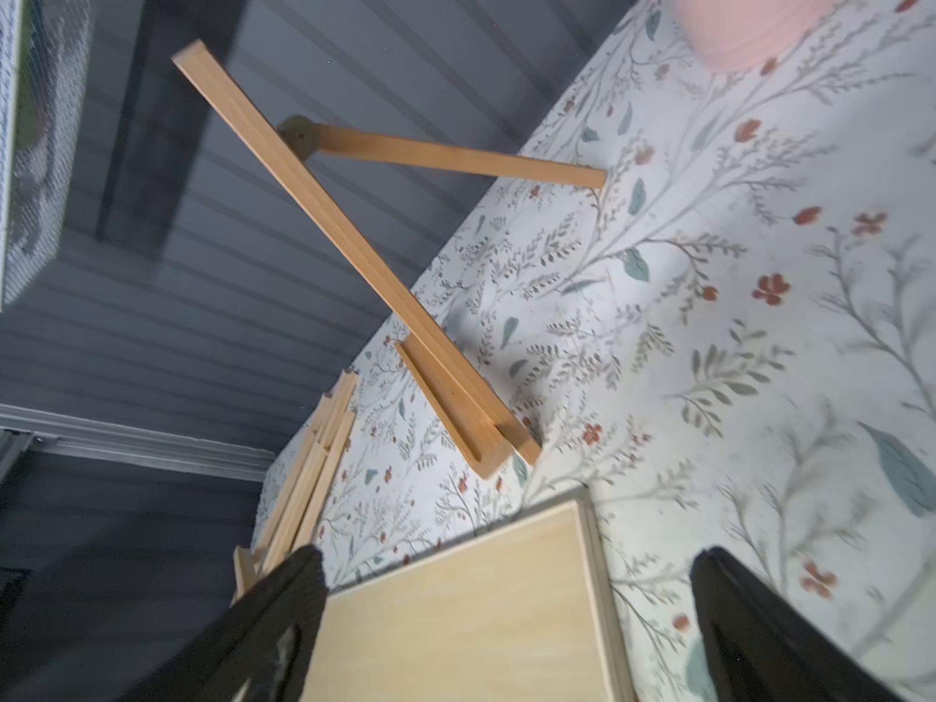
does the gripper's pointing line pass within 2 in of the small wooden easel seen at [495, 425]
nope
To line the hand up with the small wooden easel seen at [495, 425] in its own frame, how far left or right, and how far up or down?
left: 1.5 cm and down: 7.2 cm
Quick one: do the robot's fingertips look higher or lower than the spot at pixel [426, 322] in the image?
lower
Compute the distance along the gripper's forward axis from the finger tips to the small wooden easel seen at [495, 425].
14.6 cm
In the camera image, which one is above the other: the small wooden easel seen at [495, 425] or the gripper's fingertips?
the small wooden easel seen at [495, 425]
